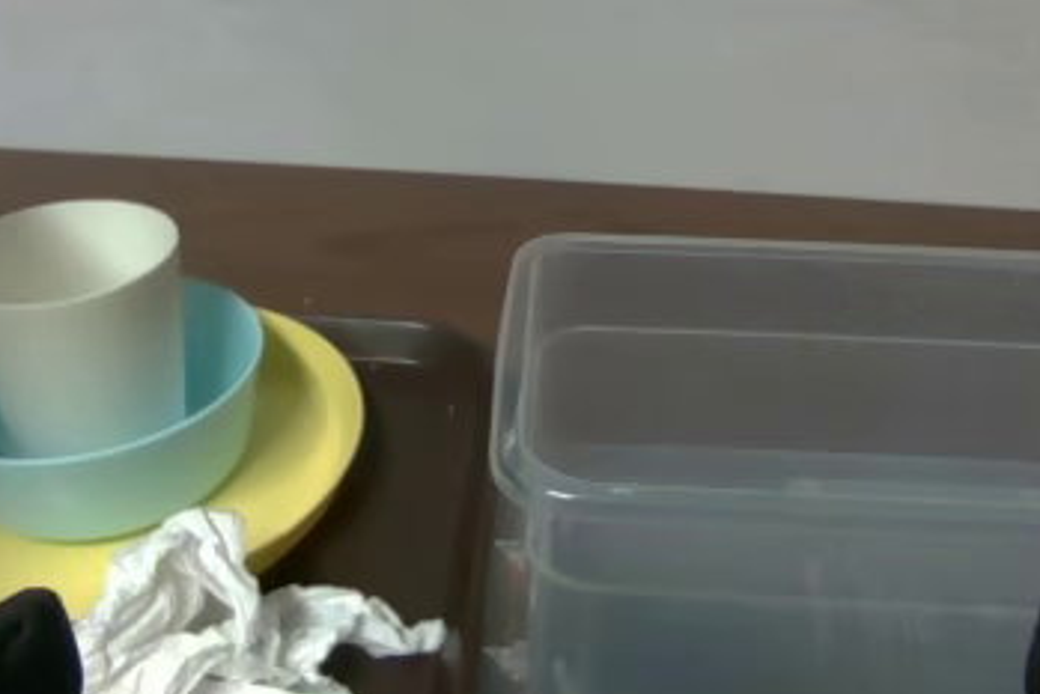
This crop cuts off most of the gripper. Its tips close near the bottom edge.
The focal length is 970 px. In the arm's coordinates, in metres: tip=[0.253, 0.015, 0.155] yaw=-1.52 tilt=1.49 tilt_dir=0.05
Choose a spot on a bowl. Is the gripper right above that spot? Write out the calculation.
Bowl: at (61, 498)
Going straight down, the gripper lands: below the picture
Error right in the picture ≈ -0.147 m
Error up in the picture ≈ 0.165 m
Picture right, in the arm's axes = (cos(yaw), sin(yaw)) = (cos(-1.52), sin(-1.52)) = (0.051, -0.999)
Picture up, in the arm's axes = (-sin(yaw), cos(yaw)) = (0.999, 0.051)
Move = error right · picture right + error up · picture up = -0.147 · (0.051, -0.999) + 0.165 · (0.999, 0.051) = (0.157, 0.155) m
Goal = tip + move = (0.253, 0.015) + (0.157, 0.155) = (0.410, 0.170) m
Distance to move = √(0.157² + 0.155²) = 0.221 m
Lined up (within 0.02 m)? 0.221 ≥ 0.02, so no
